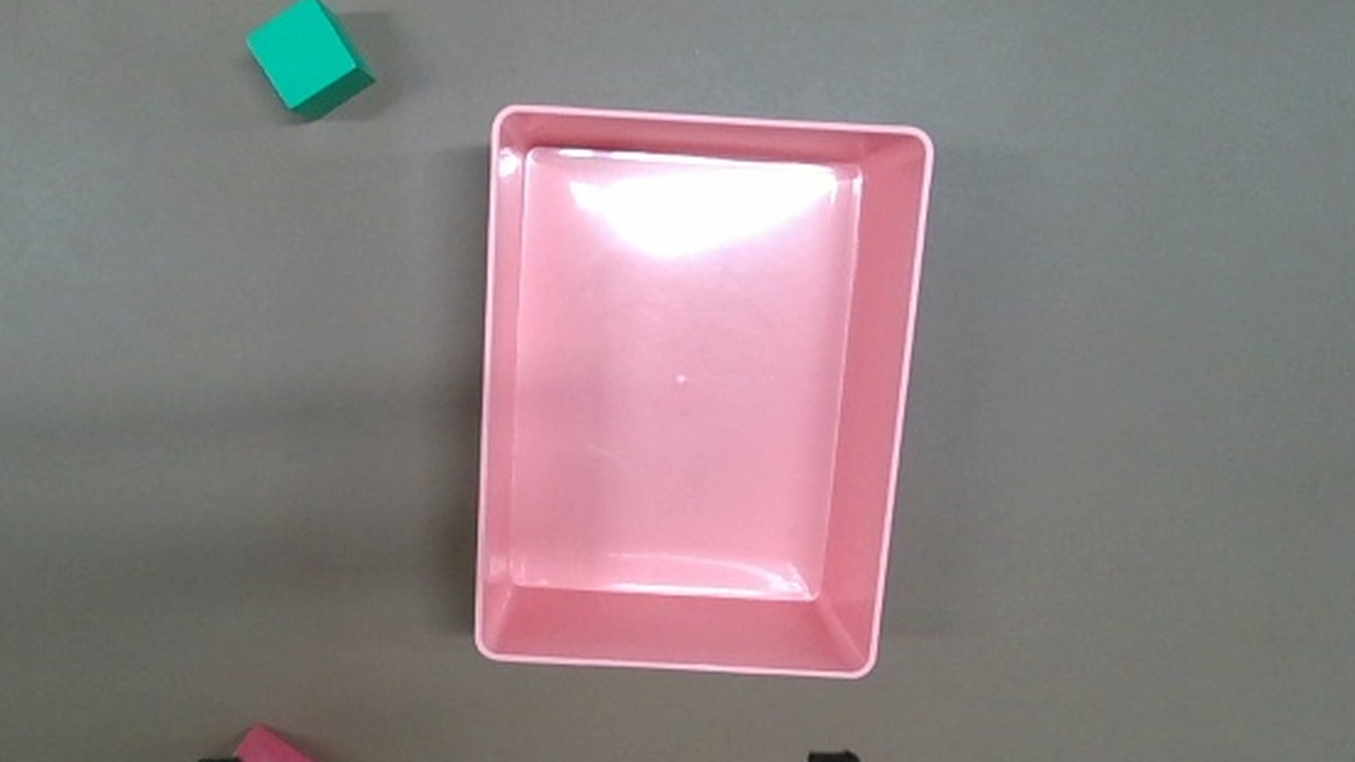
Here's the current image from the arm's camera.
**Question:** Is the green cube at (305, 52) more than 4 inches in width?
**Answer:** no

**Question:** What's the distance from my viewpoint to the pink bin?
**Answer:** around 24.6 inches

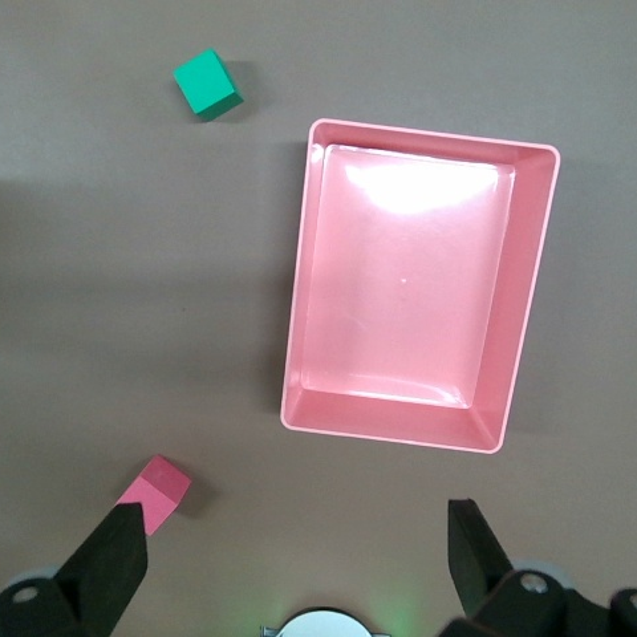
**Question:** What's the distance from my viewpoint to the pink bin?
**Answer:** around 23.6 inches

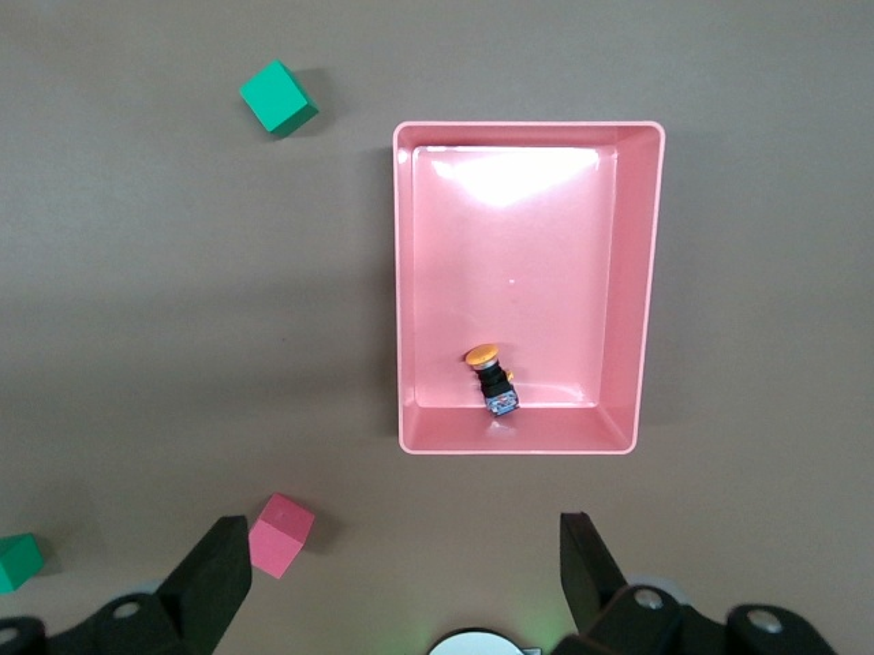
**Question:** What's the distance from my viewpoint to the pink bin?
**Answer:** around 22.8 inches

